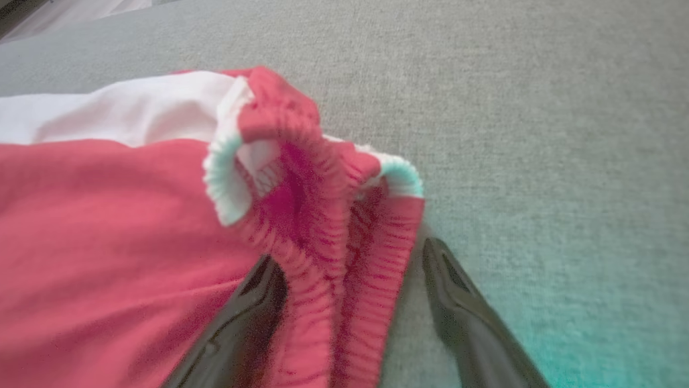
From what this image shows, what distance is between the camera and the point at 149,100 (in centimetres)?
11.6

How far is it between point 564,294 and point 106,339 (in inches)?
4.71

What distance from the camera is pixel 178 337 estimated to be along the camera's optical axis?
8.4 centimetres

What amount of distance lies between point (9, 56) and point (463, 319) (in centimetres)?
45.5

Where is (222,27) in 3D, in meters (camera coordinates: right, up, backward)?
(-0.078, 0.106, -0.221)

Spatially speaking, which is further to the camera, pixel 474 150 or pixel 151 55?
pixel 151 55

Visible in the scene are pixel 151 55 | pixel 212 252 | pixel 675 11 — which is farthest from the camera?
pixel 151 55

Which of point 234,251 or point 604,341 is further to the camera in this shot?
point 234,251

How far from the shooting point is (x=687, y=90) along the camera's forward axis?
11.2cm

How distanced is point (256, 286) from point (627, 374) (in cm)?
9.2

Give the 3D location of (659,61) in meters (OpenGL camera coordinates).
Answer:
(0.120, 0.051, -0.123)

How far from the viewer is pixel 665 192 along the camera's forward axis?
0.298 feet

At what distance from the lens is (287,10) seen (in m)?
0.218

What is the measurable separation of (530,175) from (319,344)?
0.081m

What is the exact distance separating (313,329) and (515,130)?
94 millimetres

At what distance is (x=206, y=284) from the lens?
0.092 meters

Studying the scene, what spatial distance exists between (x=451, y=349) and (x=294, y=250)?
0.046m

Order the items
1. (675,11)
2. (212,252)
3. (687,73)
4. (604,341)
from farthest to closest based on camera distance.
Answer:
(675,11) → (687,73) → (212,252) → (604,341)

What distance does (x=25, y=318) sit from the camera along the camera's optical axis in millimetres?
86

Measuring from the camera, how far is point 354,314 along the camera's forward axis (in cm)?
8.5

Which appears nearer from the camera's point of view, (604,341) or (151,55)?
(604,341)

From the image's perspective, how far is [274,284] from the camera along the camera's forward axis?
0.284 feet

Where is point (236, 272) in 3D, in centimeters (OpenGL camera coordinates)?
(-3.1, -2.3, -9.4)
